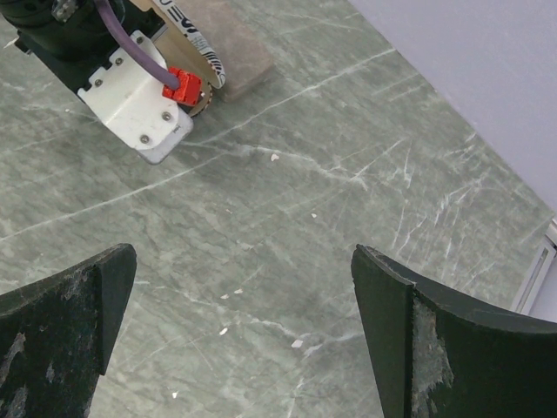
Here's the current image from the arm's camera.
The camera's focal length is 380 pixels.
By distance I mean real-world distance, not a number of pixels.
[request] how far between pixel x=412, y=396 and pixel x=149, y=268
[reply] 29.1 cm
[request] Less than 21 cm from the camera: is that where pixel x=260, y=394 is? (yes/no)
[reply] no
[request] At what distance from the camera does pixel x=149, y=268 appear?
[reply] 34.3 cm
